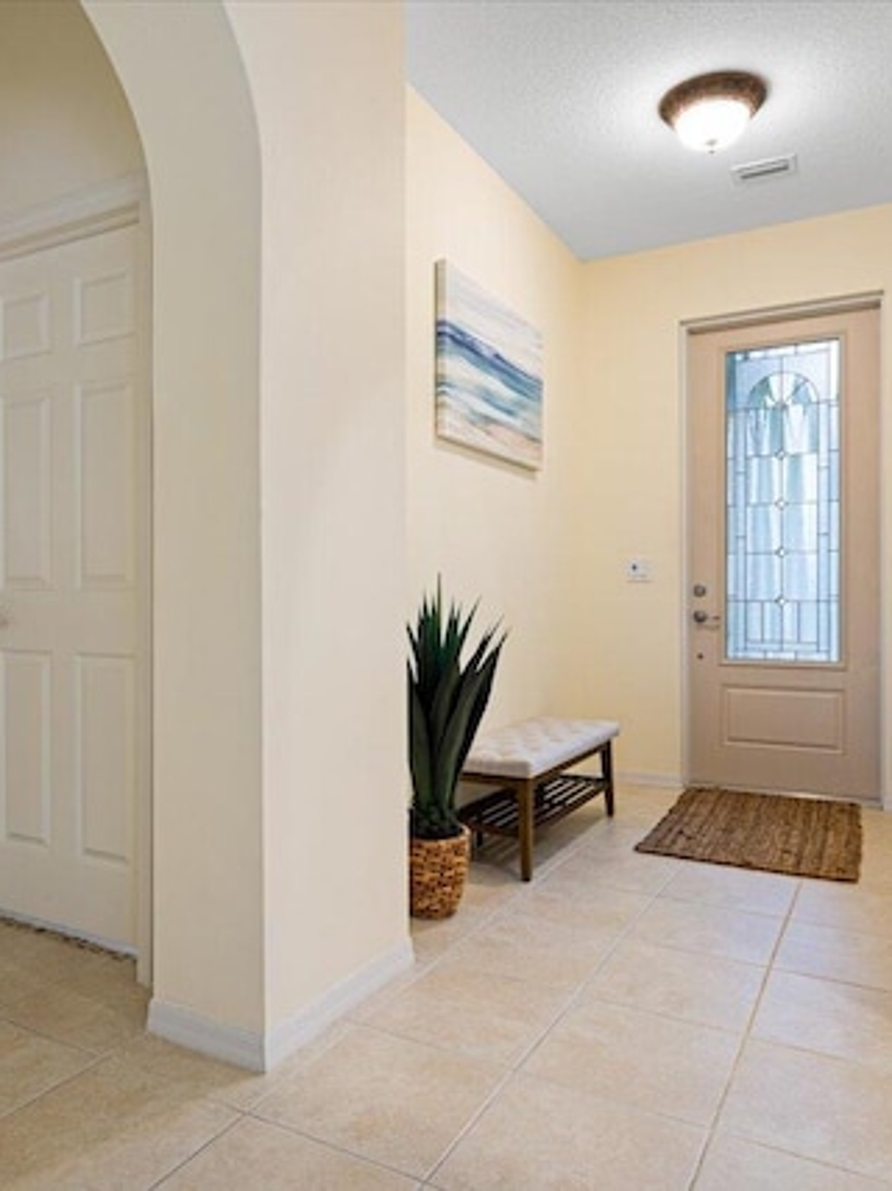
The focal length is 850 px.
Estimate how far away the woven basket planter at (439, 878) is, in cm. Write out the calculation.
Edge pixels: (440, 838), (440, 921)
Actual span ≈ 24.1 cm
Span in pixels = 921 − 838 = 83 px
Distance = focal length × actual span ÷ span in pixels = 850 × 24.1 ÷ 83 = 246.8 cm
